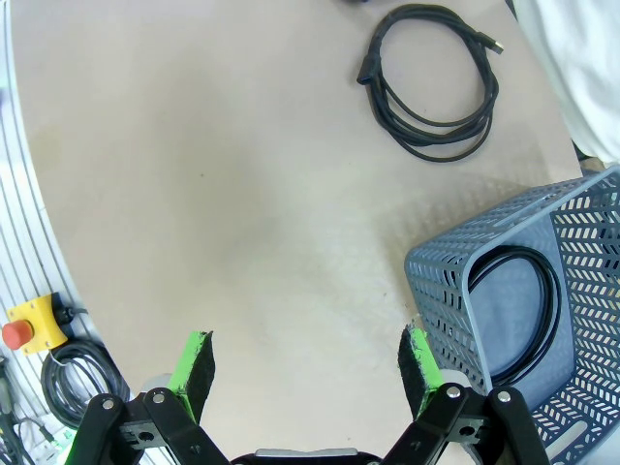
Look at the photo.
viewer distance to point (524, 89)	34.0 centimetres
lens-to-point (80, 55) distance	27.9 centimetres
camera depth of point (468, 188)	33.6 centimetres
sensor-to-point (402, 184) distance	32.7 centimetres
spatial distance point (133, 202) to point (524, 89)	45.0 centimetres
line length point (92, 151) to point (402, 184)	30.5 centimetres
